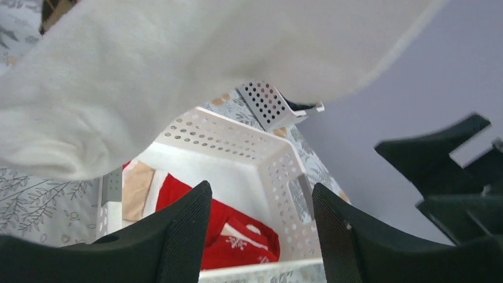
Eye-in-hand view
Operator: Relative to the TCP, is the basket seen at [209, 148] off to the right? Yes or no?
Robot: No
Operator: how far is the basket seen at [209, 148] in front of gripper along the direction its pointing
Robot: 19.7 centimetres along the approach axis.
